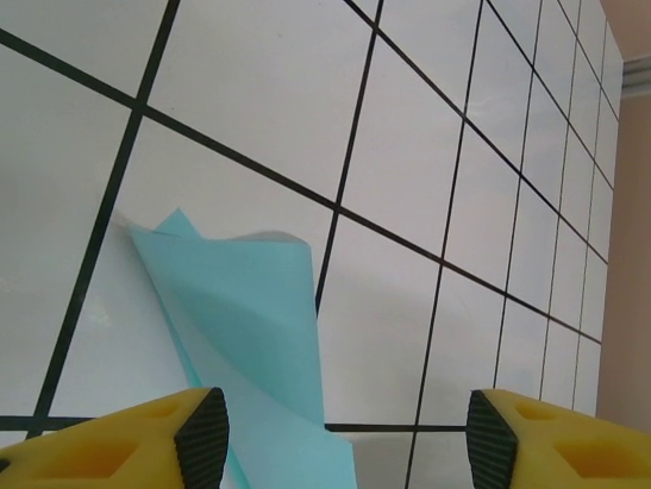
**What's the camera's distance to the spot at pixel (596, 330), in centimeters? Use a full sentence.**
Measured from the camera, the spot at pixel (596, 330) is 55.0 centimeters away.

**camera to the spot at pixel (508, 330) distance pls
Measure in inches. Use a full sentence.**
From the lens, the spot at pixel (508, 330) is about 14.4 inches away.

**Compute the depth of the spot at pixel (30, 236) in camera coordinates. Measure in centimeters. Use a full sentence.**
The range from the camera to the spot at pixel (30, 236) is 13.4 centimeters.

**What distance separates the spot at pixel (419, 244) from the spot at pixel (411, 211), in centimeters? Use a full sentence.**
The direct distance between the spot at pixel (419, 244) and the spot at pixel (411, 211) works out to 2.1 centimeters.

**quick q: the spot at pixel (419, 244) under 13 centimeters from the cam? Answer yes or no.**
no

